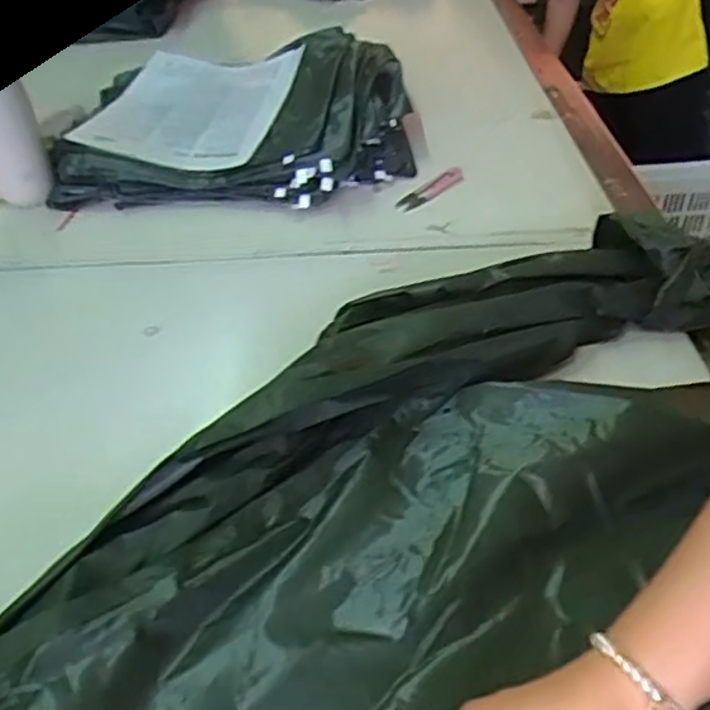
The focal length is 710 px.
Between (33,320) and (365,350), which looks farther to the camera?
(33,320)

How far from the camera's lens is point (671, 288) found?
56.4 cm

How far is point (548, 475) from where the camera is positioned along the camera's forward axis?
1.432ft

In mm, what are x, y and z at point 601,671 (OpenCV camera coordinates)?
(103, 132, 295)

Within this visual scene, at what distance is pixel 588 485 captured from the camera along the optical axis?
1.431 ft

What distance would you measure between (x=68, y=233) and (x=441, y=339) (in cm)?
48.9

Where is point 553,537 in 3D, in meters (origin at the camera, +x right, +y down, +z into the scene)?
(0.121, 0.111, 0.429)

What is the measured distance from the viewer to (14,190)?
2.707 ft

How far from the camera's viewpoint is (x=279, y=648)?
1.268 ft

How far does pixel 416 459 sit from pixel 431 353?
7.6 cm

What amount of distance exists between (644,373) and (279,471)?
0.316 m

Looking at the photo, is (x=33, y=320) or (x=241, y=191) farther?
(x=241, y=191)

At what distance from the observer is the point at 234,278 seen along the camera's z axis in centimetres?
69.8

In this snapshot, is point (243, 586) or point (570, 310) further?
point (570, 310)

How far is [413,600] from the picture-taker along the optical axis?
0.403m

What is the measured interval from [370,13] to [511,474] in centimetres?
115.6

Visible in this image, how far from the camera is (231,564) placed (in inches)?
16.73

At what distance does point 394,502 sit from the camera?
0.459 m

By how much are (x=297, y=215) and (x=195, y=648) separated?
0.476 meters

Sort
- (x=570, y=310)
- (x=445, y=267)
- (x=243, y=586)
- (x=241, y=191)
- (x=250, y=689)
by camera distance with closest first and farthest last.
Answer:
1. (x=250, y=689)
2. (x=243, y=586)
3. (x=570, y=310)
4. (x=445, y=267)
5. (x=241, y=191)

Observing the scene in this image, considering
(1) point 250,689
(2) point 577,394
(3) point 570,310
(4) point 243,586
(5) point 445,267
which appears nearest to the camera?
(1) point 250,689

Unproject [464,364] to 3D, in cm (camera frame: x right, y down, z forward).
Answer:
(8.0, 0.7, 51.7)

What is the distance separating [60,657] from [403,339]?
29.6cm
